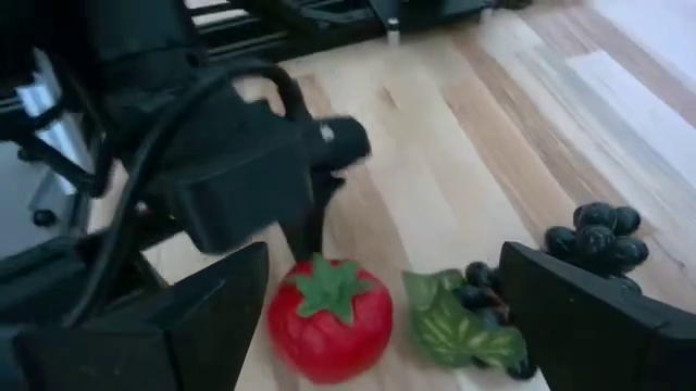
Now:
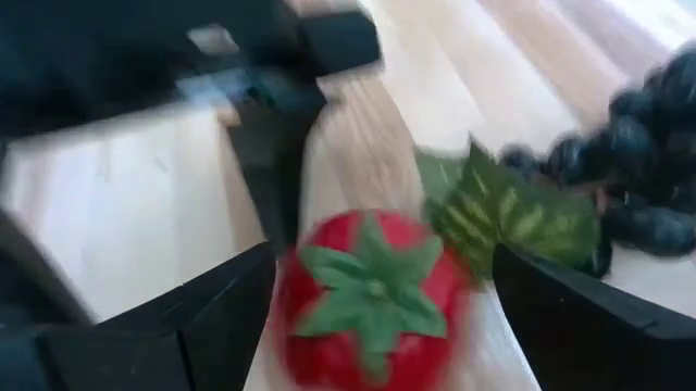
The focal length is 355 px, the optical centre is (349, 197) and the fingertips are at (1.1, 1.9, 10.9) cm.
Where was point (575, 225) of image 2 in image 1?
[514, 341]
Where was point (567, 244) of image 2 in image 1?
[505, 352]
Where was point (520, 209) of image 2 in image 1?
[472, 330]
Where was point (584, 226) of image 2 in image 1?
[516, 342]
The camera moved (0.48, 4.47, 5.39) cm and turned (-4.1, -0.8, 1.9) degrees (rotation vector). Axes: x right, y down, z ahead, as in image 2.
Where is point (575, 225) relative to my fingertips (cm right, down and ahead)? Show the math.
Same point in image 1: (514, 341)
Lens distortion: small
Corrected for the turn = (514, 341) rotated by (4.1, 0.8, -1.9) degrees = (520, 308)
Shift in y = 308 − 225 = 83 px
Pixels from centre = 308 − 197 = 111 px
Depth = (focal length × move down − pixels from centre × move ahead) / shift = (355 × 4.47 − 111 × 5.39) / 83 = (1586.85 − 598.29) / 83 = 988.56 / 83 = 11.9 cm
Right of the camera ≈ 7.7 cm
Down from the camera ≈ 1.0 cm
Offset = (right, down, depth) − fingertips = (7.7, 1.0, 11.9) − (1.1, 1.9, 10.9) = (6.6, -0.9, 1.0) cm
Between the fingers? no
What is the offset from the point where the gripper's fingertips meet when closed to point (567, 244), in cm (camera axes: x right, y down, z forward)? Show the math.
Same point in image 1: (505, 352)
Lens distortion: small
Corrected for the turn = (505, 352) rotated by (4.1, 0.8, -1.9) degrees = (511, 318)
Shift in y = 318 − 244 = 74 px
Pixels from centre = 318 − 197 = 121 px
Depth = (focal length × move down − pixels from centre × move ahead) / shift = (355 × 4.47 − 121 × 5.39) / 74 = (1586.85 − 652.19) / 74 = 934.66 / 74 = 12.6 cm
Right of the camera = (x − centre x) × depth / focal length = (567 − 349) × 12.6 / 355 = 7.7 cm
Down from the camera = (y − centre y) × depth / focal length = (244 − 197) × 12.6 / 355 = 1.7 cm
Offset = (right, down, depth) − fingertips = (7.7, 1.7, 12.6) − (1.1, 1.9, 10.9) = (6.6, -0.2, 1.7) cm
Between the fingers? no
